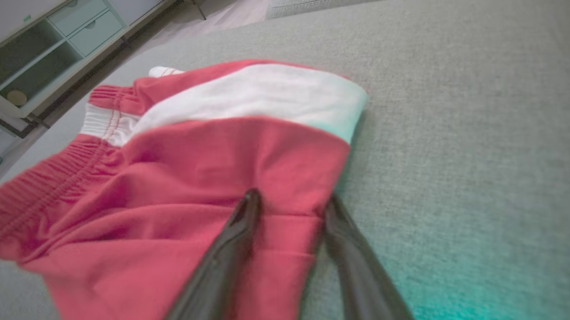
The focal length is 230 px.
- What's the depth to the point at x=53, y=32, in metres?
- 1.463 metres
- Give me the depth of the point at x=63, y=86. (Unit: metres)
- 1.529 metres
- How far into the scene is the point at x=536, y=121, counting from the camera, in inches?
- 3.3 inches
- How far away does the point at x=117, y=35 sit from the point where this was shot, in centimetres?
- 178.1 centimetres
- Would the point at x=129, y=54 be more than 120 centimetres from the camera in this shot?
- Yes
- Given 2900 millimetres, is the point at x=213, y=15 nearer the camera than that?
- Yes
